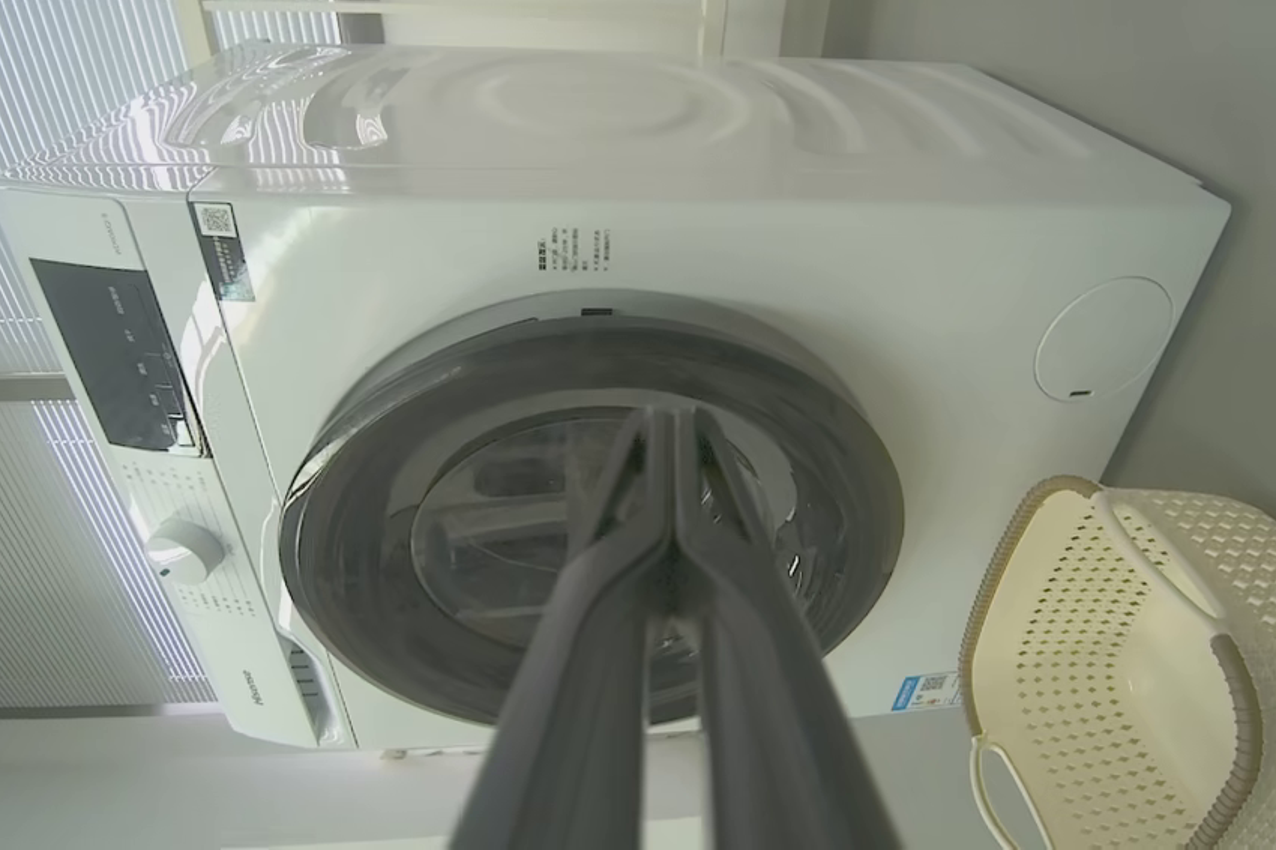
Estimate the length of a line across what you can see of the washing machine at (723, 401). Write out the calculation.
Real size: about 79.5 cm
Opposite edges: (77, 394), (1134, 407)
Size in the image = sqrt((1134 - 77)^2 + (407 - 394)^2) = 1057 px
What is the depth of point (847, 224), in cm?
47.9
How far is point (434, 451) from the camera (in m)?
0.51
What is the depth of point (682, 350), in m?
0.47
